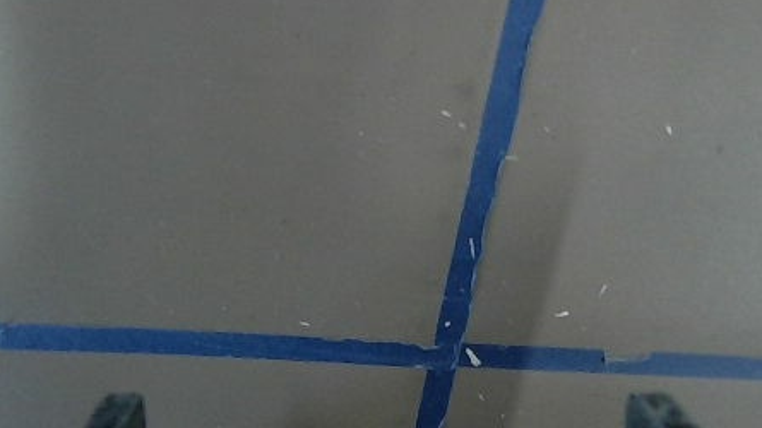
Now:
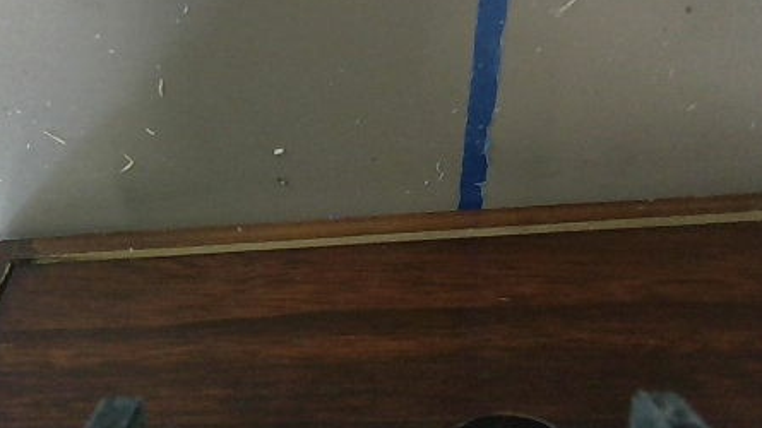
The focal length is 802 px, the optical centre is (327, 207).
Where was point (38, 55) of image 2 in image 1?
out of view
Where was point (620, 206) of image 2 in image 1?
out of view
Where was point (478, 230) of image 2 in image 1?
out of view
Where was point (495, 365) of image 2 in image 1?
out of view
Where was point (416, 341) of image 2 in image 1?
out of view
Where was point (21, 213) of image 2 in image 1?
out of view
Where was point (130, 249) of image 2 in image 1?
out of view
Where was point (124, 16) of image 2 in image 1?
out of view
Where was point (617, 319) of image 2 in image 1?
out of view
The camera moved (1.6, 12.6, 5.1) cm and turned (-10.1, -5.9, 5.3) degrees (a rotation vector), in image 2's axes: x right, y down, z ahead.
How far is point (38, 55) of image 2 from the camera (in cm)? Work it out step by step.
In image 1: out of view, so can't triangulate
Estimated depth ≈ 26.3 cm
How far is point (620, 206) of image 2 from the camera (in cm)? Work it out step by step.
In image 1: out of view, so can't triangulate
Estimated depth ≈ 30.0 cm
